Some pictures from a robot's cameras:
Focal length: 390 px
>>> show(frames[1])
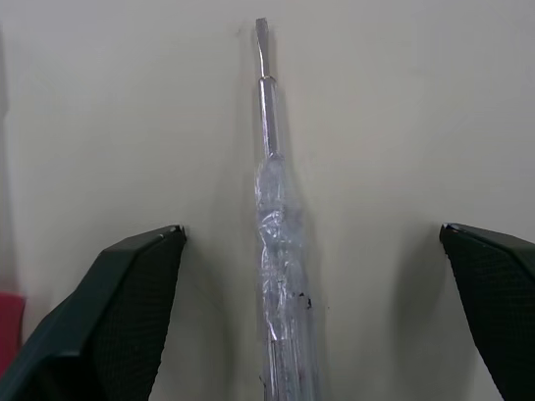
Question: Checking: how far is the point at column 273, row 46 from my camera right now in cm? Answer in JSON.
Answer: {"result_cm": 12}

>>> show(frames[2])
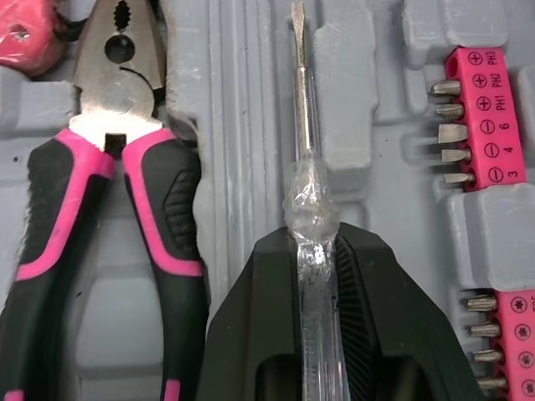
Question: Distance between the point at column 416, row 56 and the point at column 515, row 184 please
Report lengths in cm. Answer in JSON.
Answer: {"result_cm": 5}

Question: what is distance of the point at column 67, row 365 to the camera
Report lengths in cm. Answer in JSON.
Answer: {"result_cm": 11}

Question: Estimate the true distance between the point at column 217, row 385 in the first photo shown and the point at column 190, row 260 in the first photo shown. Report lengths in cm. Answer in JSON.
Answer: {"result_cm": 3}

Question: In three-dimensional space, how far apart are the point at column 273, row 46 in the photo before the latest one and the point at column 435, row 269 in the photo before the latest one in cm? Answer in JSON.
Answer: {"result_cm": 8}

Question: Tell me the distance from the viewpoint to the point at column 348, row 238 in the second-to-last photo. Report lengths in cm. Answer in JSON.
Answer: {"result_cm": 10}

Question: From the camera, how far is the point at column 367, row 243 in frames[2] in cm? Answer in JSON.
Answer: {"result_cm": 8}

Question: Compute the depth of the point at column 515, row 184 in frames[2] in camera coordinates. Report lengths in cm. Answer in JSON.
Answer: {"result_cm": 11}

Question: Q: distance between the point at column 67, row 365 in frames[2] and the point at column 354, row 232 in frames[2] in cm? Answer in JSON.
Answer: {"result_cm": 9}

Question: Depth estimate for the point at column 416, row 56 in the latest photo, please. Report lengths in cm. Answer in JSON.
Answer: {"result_cm": 12}

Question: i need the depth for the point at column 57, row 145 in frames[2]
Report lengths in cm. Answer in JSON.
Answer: {"result_cm": 11}

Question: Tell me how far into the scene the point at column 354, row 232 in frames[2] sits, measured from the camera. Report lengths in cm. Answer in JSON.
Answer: {"result_cm": 9}

